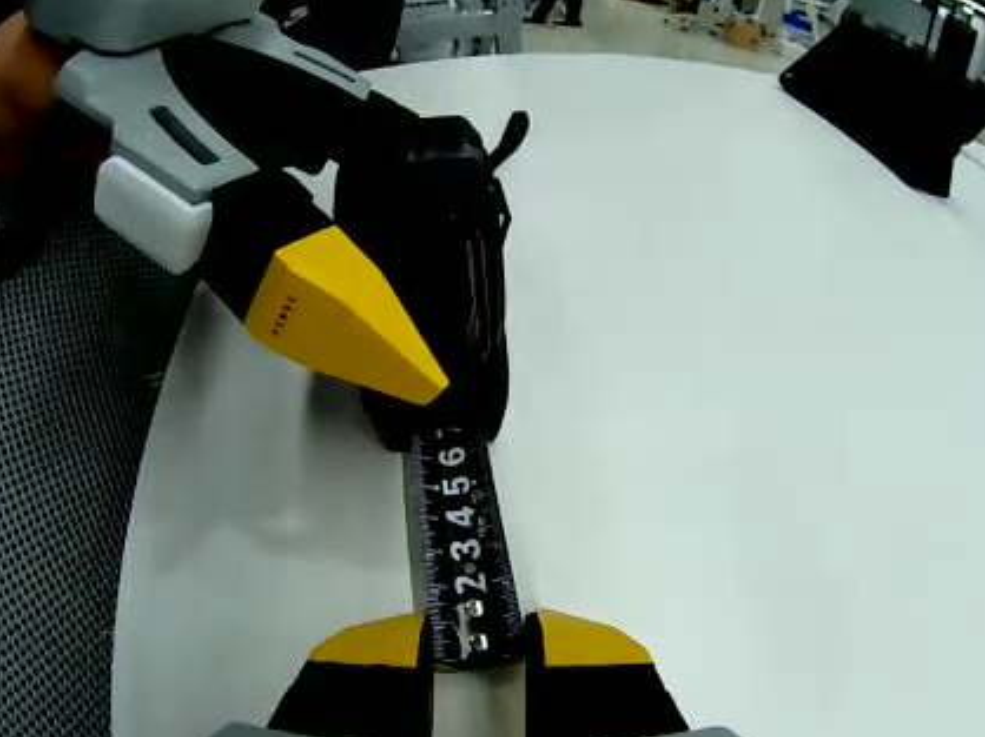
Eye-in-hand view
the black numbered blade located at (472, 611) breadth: 2.2 centimeters.
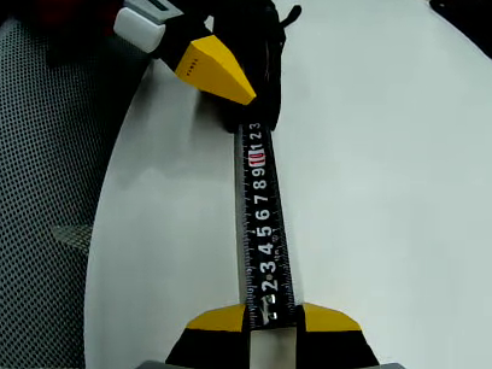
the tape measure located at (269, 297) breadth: 2.3 centimeters.
